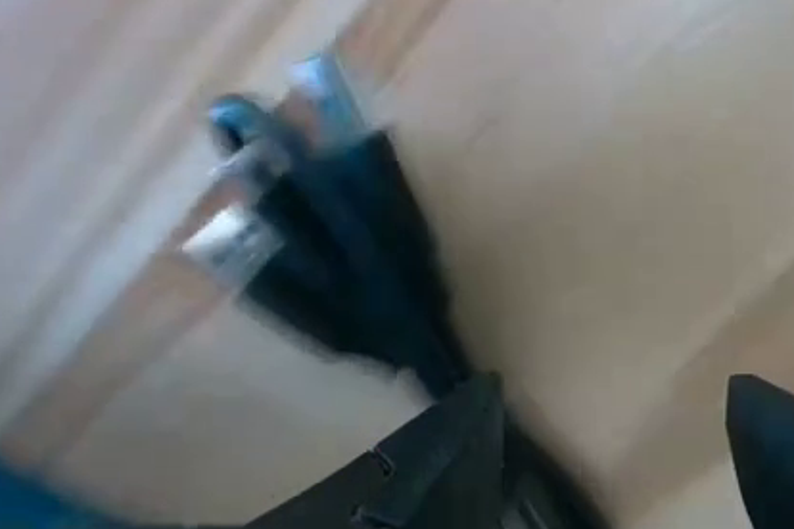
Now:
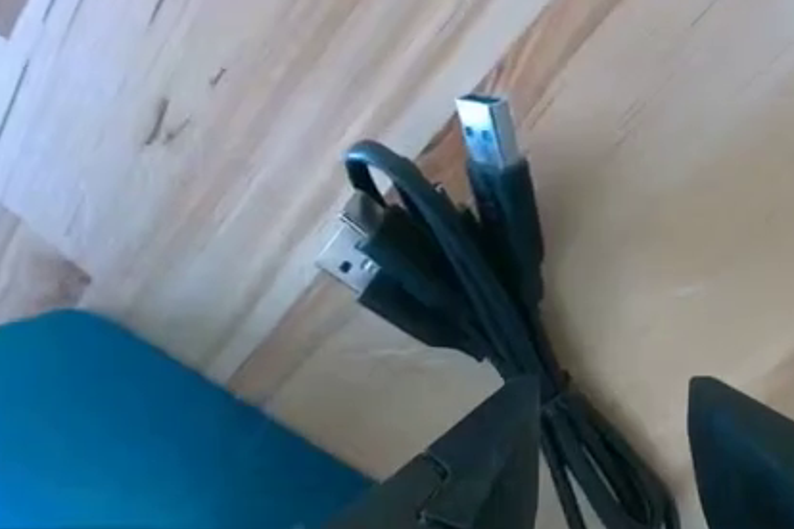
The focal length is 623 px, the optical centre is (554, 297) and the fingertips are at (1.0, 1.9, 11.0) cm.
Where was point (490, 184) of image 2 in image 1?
[345, 164]
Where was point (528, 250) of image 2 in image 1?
[407, 241]
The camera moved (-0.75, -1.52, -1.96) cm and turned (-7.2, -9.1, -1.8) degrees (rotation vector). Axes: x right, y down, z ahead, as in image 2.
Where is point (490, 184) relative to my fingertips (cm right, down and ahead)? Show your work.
Same point in image 1: (345, 164)
Lens distortion: small
Without the rotation = (345, 164) rotated by (7.2, 9.1, 1.8) degrees = (451, 81)
Shift in y = 81 − 184 = -103 px
Pixels from centre = 81 − 297 = -216 px
Depth = (focal length × move down − pixels from centre × move ahead) / shift = (623 × (-1.52) − (-216) × (-1.96)) / (-103) = (-946.96 − 423.36) / (-103) = -1370.32 / (-103) = 13.3 cm
Right of the camera = (x − centre x) × depth / focal length = (490 − 554) × 13.3 / 623 = -1.4 cm
Down from the camera = (y − centre y) × depth / focal length = (184 − 297) × 13.3 / 623 = -2.4 cm
From the fingertips = (right, down, depth) − fingertips = (-1.4, -2.4, 13.3) − (1.0, 1.9, 11.0) = (-2.4, -4.3, 2.3) cm
Between the fingers? no
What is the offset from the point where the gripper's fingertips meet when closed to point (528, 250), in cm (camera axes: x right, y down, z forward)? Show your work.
Same point in image 1: (407, 241)
Lens distortion: small
Without the rotation = (407, 241) rotated by (7.2, 9.1, 1.8) degrees = (510, 160)
Shift in y = 160 − 250 = -90 px
Pixels from centre = 160 − 297 = -137 px
Depth = (focal length × move down − pixels from centre × move ahead) / shift = (623 × (-1.52) − (-137) × (-1.96)) / (-90) = (-946.96 − 268.52) / (-90) = -1215.48 / (-90) = 13.5 cm
Right of the camera = (x − centre x) × depth / focal length = (528 − 554) × 13.5 / 623 = -0.6 cm
Down from the camera = (y − centre y) × depth / focal length = (250 − 297) × 13.5 / 623 = -1.0 cm
From the fingertips = (right, down, depth) − fingertips = (-0.6, -1.0, 13.5) − (1.0, 1.9, 11.0) = (-1.6, -2.9, 2.5) cm
Between the fingers? no
